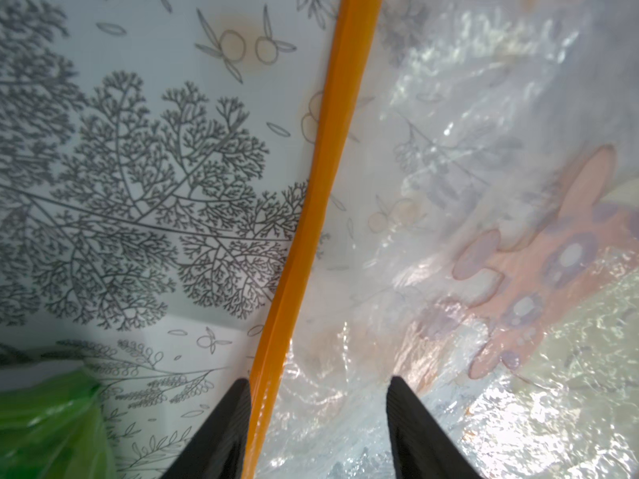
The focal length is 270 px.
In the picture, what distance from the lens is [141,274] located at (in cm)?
9.2

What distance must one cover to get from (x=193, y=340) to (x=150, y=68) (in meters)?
0.089

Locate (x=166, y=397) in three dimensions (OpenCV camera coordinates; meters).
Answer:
(-0.067, 0.064, 0.116)

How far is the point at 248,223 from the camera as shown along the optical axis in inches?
3.71

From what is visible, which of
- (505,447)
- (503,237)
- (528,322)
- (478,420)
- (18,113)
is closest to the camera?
(18,113)

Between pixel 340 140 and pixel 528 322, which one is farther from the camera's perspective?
pixel 528 322

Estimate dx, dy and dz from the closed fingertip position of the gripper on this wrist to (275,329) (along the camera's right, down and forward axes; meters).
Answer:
(-0.016, -0.016, 0.014)

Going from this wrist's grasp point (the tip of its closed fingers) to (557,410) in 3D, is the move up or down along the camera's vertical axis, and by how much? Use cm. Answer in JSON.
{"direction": "down", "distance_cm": 8.1}

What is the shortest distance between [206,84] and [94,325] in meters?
0.087

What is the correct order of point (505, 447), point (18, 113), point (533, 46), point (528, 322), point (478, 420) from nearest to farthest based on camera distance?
point (18, 113) → point (533, 46) → point (528, 322) → point (478, 420) → point (505, 447)

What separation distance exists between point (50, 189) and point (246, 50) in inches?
2.63

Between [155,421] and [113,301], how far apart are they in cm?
6.2

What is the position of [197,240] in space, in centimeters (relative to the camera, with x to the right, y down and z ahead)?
(-4.2, 0.0, 9.2)

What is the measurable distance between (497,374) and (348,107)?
0.185 metres

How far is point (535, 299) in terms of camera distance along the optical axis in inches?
6.09

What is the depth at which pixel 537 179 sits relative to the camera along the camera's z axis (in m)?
0.119

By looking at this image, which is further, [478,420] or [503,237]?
[478,420]

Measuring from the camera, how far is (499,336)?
0.161 metres

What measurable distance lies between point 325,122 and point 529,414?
10.31 inches

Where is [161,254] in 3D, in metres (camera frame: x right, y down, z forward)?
(-0.054, 0.005, 0.091)

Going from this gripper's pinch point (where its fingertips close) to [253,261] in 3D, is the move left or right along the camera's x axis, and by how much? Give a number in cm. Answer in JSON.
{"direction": "left", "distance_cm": 2.3}

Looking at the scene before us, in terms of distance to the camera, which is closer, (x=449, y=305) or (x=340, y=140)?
(x=340, y=140)

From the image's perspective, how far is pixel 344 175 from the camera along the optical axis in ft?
0.314

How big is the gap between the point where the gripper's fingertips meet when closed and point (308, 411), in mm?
60

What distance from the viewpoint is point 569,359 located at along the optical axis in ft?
0.635

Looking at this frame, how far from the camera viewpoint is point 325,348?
12.8 centimetres

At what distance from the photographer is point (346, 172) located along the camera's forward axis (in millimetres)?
95
